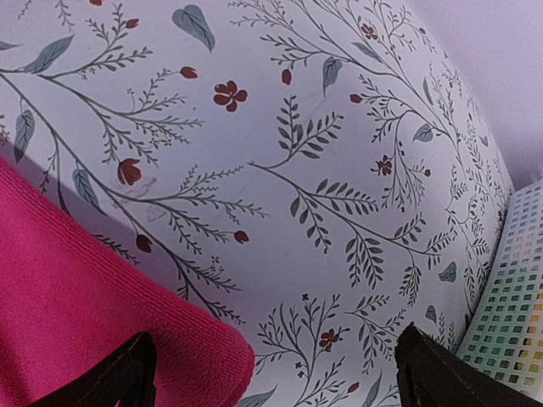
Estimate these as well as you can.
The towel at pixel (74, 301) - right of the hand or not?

no

